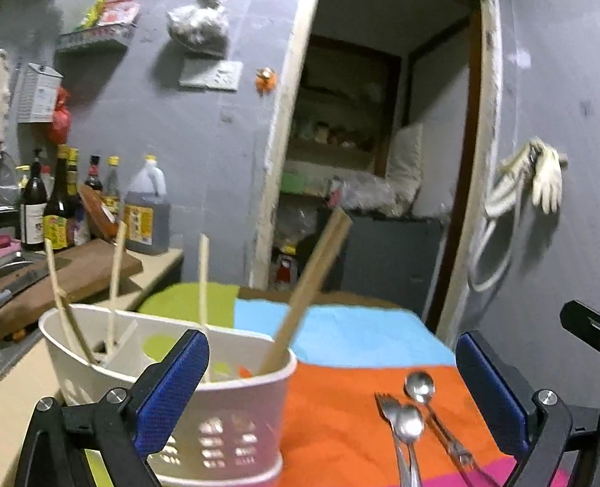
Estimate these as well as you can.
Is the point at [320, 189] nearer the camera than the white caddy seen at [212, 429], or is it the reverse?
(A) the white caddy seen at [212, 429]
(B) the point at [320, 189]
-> A
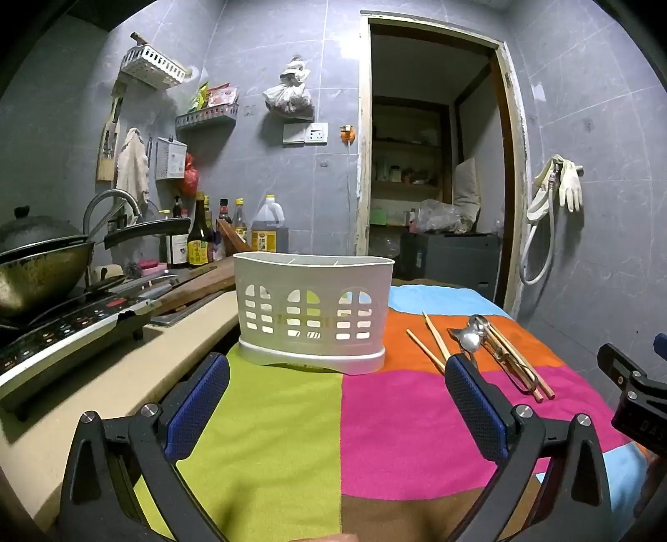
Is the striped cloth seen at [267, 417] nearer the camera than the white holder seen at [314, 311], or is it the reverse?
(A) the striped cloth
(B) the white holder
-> A
